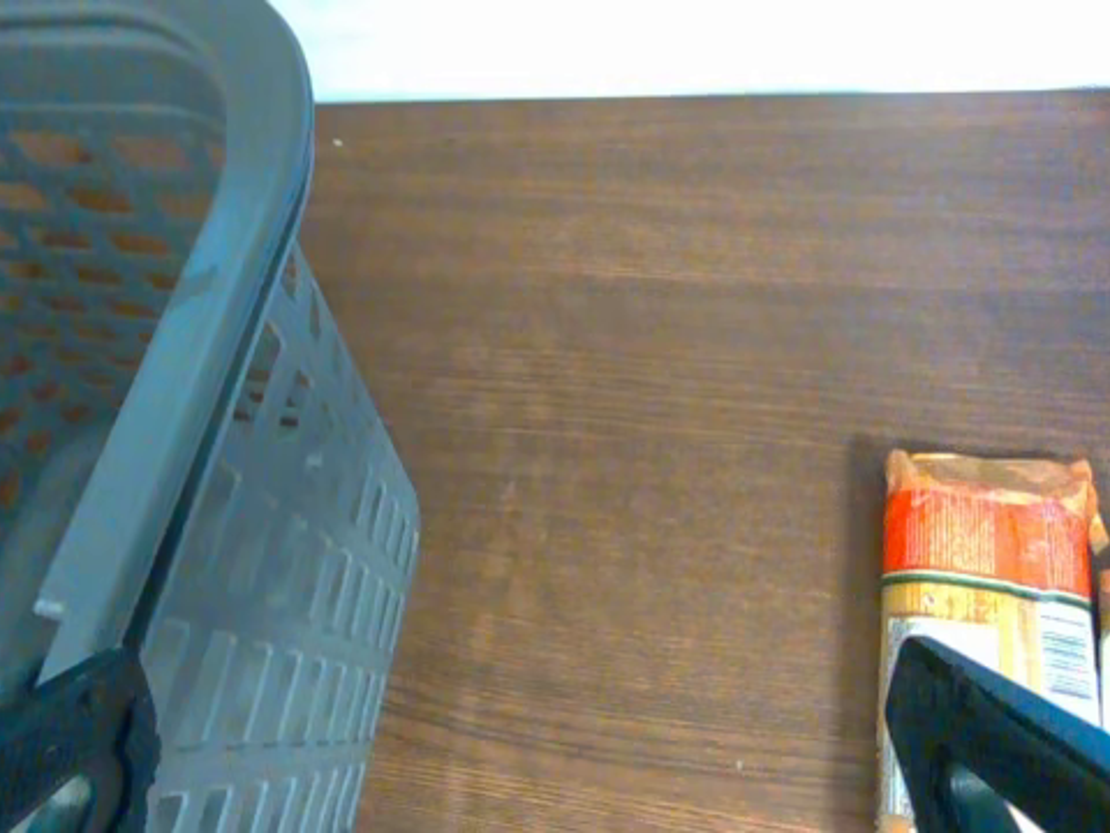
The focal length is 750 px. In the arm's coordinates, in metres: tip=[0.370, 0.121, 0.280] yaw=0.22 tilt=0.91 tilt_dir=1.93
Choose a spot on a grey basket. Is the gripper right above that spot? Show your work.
Grey basket: pixel (98, 163)
Going straight down, the gripper lands at: (626, 748)
Offset right in the picture ≈ -0.154 m
Offset up in the picture ≈ 0.170 m
Picture right, in the arm's axes = (cos(yaw), sin(yaw)) = (cos(0.22), sin(0.22)) = (0.976, 0.218)
Picture up, in the arm's axes = (-sin(yaw), cos(yaw)) = (-0.218, 0.976)
Move = offset right × picture right + offset up × picture up = -0.154 × (0.976, 0.218) + 0.170 × (-0.218, 0.976) = (-0.187, 0.132) m
New position = tip + move = (0.370, 0.121) + (-0.187, 0.132) = (0.183, 0.253) m
Distance to move = √((-0.187)² + 0.132²) = 0.229 m
Lined up (within 0.02 m)? 0.229 ≥ 0.02, so no
